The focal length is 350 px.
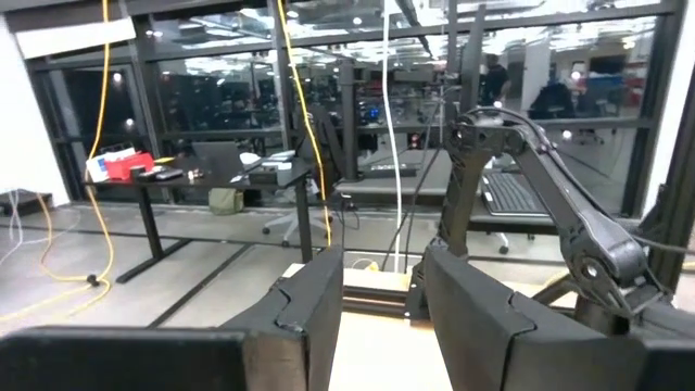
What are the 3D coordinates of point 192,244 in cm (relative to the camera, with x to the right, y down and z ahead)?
(-140.9, 40.9, 312.0)

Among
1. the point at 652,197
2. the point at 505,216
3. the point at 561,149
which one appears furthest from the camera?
the point at 561,149

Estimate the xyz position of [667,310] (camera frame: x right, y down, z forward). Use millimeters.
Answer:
(353, 124, 388)

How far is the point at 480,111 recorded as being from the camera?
54.8cm

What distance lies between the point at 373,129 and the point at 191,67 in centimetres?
202.3

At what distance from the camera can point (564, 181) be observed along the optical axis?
0.457m

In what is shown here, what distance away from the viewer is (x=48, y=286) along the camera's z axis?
8.405 feet

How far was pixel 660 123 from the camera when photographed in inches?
111.49

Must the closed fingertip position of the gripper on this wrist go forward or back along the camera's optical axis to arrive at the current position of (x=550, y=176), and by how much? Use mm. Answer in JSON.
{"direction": "forward", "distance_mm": 354}

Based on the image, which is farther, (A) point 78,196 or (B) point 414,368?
(A) point 78,196

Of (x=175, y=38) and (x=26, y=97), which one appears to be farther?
(x=26, y=97)

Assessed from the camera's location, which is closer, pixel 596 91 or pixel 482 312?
pixel 482 312

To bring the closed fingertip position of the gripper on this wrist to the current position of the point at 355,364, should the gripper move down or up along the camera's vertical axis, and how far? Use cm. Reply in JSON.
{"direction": "down", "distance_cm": 27.4}

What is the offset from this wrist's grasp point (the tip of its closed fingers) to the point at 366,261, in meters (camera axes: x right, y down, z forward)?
(0.109, 0.454, 2.571)

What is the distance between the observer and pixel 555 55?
3094 millimetres

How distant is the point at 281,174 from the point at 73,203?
3862 millimetres

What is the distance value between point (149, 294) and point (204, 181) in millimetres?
926

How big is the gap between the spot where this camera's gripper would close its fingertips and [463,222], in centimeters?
55.4

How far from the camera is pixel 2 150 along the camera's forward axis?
400.5 cm

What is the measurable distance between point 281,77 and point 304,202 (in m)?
1.642

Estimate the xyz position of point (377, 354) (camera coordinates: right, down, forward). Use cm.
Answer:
(4.8, 28.4, 64.0)

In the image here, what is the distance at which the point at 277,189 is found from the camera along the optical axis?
1991 mm

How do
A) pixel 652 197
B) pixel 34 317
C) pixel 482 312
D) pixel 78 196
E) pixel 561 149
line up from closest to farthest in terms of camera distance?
pixel 482 312 < pixel 34 317 < pixel 652 197 < pixel 561 149 < pixel 78 196

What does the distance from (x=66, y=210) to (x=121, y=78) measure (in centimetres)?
177.0

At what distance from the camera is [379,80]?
1146mm

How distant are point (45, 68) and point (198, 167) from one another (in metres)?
3.368

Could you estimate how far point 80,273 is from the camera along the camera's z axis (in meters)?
2.716
